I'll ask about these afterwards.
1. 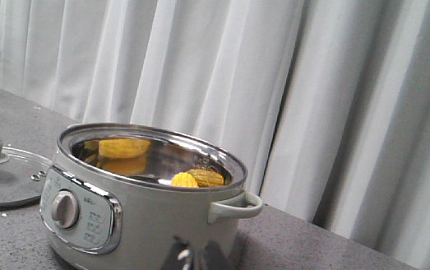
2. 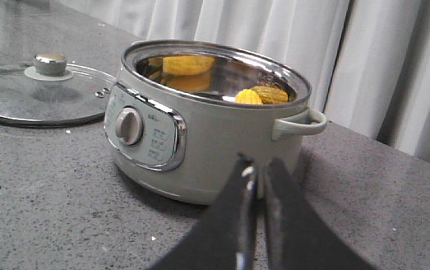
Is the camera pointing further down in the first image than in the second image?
no
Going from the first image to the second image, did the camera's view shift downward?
yes
